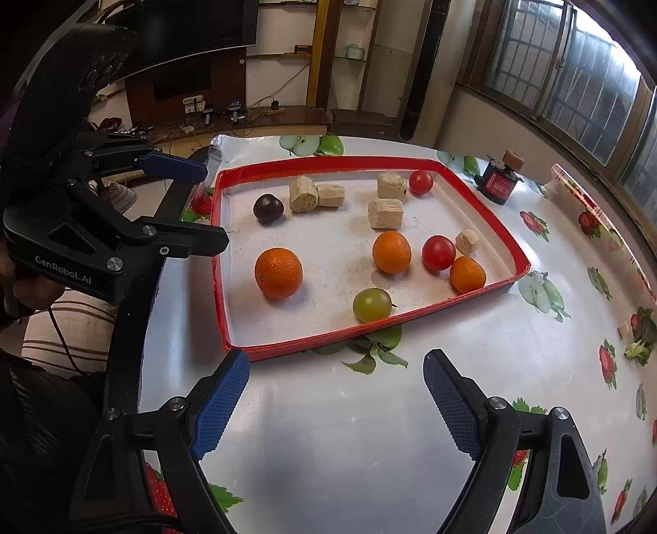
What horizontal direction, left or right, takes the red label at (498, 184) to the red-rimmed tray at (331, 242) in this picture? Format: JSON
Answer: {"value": "left"}
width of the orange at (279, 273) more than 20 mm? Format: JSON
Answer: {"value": true}
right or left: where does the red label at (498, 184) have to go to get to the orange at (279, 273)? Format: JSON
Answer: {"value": "left"}
